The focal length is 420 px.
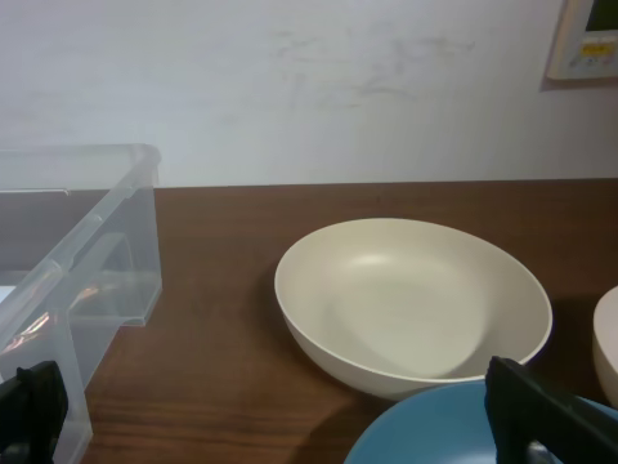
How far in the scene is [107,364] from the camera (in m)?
0.315

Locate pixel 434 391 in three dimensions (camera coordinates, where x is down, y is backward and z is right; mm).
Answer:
(90, -246, 70)

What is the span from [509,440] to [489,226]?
18.21 inches

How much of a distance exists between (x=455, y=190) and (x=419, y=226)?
0.193m

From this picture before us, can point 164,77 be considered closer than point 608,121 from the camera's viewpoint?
Yes

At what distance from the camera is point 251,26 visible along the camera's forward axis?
52.4cm

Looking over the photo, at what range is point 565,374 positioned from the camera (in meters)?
0.320

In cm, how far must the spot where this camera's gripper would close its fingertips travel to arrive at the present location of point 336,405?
21.5

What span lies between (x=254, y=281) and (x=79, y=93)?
381 millimetres

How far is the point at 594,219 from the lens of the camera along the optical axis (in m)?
0.530

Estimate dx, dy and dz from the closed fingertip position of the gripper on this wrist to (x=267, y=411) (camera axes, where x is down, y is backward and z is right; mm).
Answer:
(88, -190, -19)

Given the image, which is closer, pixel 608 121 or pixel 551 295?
pixel 551 295

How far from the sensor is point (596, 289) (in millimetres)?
411

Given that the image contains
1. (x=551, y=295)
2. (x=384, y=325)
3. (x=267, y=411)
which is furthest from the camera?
(x=551, y=295)

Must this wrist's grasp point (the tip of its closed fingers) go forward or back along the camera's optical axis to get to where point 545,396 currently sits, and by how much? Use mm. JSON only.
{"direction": "back", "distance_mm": 17}

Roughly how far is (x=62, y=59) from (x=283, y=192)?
34.9 centimetres

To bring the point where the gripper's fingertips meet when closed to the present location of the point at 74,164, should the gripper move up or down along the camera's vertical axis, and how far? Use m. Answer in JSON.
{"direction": "up", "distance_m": 0.095}

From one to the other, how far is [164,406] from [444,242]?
0.296 meters

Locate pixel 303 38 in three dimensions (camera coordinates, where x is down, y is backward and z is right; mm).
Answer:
(-248, -535, -9)

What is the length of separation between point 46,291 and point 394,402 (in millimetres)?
230

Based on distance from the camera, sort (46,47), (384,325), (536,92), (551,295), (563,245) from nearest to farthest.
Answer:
1. (384,325)
2. (551,295)
3. (563,245)
4. (46,47)
5. (536,92)

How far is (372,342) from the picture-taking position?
344 mm

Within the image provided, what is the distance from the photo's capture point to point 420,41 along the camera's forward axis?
1.798 feet

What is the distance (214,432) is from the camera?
0.269 m

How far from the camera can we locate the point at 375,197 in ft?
1.906

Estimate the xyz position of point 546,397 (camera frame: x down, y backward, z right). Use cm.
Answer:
(2.9, -7.7, 4.1)

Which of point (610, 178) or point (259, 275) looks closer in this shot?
point (259, 275)
